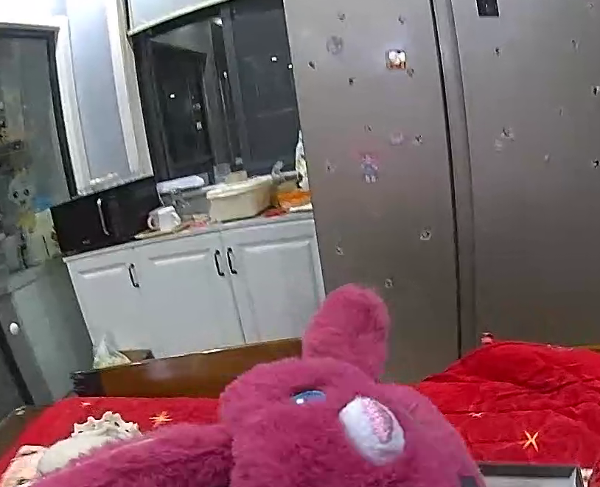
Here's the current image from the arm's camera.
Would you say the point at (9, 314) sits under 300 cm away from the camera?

Yes.

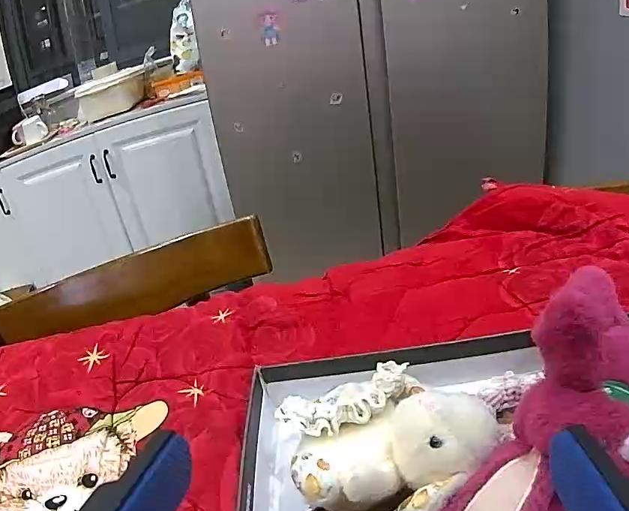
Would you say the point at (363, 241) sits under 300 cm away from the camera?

Yes.

